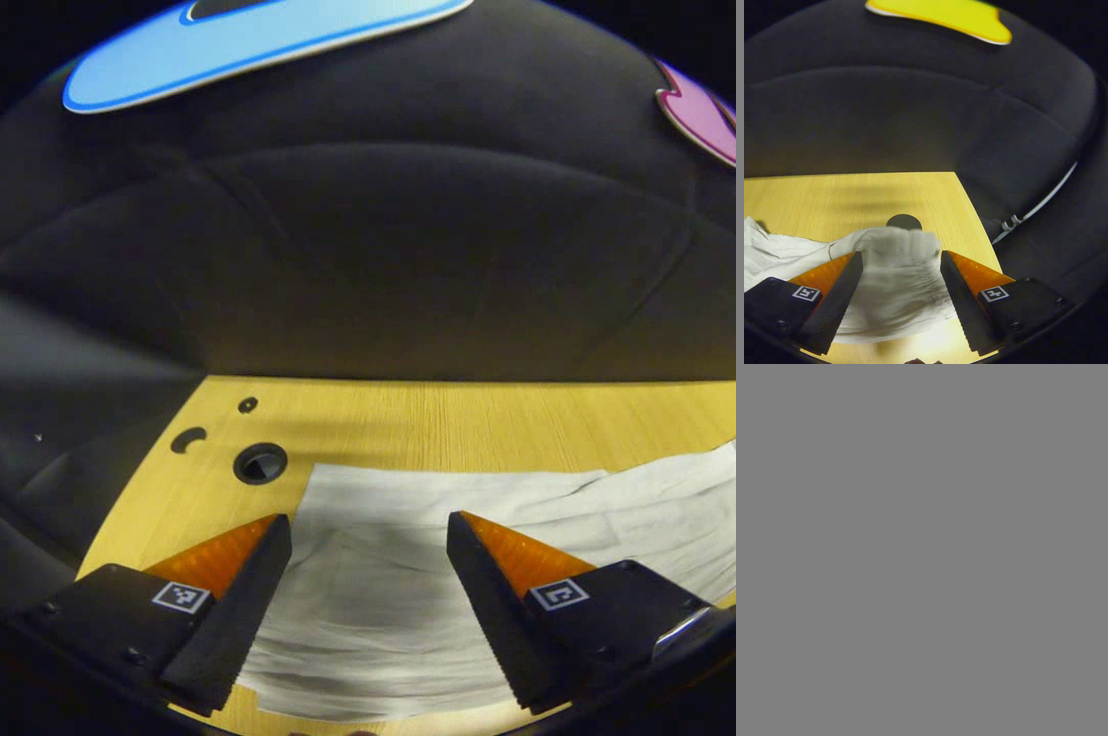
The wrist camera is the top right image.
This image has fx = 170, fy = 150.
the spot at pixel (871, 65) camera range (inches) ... 5
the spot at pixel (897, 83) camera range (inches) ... 7
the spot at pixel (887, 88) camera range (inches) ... 7
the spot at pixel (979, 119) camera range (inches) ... 10
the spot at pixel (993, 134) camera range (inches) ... 12
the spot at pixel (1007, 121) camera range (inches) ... 11
